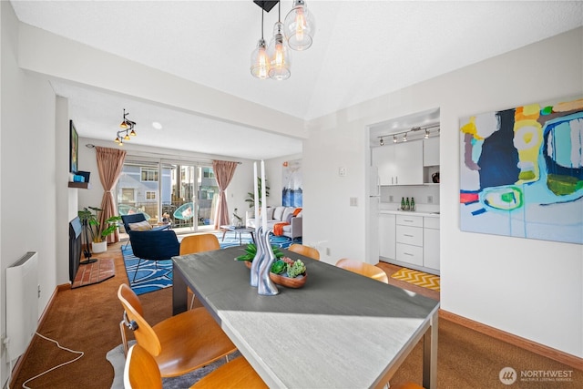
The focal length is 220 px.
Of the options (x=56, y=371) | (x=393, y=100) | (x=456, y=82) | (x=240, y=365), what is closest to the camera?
(x=240, y=365)

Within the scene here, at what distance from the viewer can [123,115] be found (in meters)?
3.51

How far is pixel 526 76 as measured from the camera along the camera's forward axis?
70.9 inches

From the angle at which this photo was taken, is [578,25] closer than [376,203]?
Yes

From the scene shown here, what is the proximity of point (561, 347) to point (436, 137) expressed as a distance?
9.43 ft

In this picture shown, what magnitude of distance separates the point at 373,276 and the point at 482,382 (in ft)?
3.20

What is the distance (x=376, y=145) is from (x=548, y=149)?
9.55 ft

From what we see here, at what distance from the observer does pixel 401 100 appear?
250 cm

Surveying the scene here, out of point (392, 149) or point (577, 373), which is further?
point (392, 149)

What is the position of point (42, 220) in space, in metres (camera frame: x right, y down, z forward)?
(-2.34, 0.25, 2.11)

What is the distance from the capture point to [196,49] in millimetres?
1844

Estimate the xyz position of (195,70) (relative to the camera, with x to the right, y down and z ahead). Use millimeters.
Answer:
(-911, -1175, 2129)

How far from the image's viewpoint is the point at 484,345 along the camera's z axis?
1.81 meters

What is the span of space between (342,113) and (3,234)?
3276 millimetres

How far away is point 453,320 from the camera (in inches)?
84.2

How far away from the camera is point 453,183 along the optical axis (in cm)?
215

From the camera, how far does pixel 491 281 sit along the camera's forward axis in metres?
1.95

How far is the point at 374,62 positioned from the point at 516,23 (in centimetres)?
94

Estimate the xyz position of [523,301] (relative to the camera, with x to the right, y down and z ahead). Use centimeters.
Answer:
(186, 86, 180)

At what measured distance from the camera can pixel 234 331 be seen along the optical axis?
0.84 meters

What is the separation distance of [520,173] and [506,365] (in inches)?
56.0

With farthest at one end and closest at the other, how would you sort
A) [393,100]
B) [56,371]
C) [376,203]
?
[376,203]
[393,100]
[56,371]

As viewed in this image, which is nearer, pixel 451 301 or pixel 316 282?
pixel 316 282
